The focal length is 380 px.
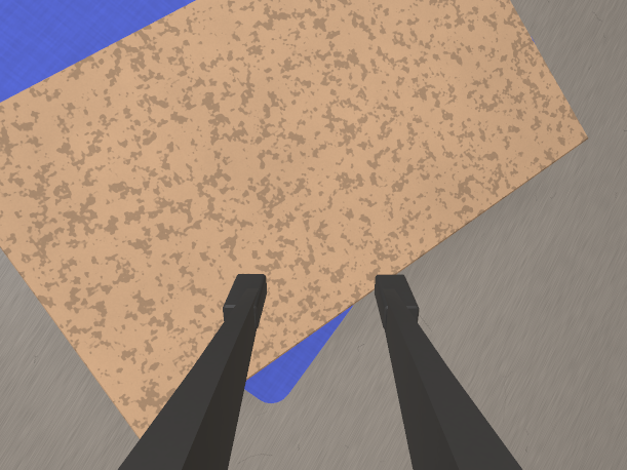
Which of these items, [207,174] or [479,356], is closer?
[207,174]

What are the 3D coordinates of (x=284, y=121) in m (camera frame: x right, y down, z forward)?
(-0.013, -0.049, 0.164)

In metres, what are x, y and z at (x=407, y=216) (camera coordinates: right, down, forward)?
(0.043, -0.009, 0.172)

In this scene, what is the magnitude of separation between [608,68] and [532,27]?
0.196 feet

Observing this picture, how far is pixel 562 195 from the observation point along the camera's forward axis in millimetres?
239

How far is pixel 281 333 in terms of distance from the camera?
0.16m

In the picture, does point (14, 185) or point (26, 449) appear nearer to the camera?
point (14, 185)

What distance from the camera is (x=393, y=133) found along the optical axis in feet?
0.56

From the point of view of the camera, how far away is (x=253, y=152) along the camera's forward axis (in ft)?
0.53

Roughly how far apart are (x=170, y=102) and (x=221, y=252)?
6.6cm

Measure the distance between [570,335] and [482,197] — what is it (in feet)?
0.43

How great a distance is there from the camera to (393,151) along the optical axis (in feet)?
0.56

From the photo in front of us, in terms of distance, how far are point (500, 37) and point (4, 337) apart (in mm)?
284

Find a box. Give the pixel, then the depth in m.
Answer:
(261, 167), 0.162 m

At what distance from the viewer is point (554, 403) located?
0.23 meters

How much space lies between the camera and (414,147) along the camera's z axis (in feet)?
0.57

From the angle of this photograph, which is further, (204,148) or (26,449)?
(26,449)

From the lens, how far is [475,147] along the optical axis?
0.18m
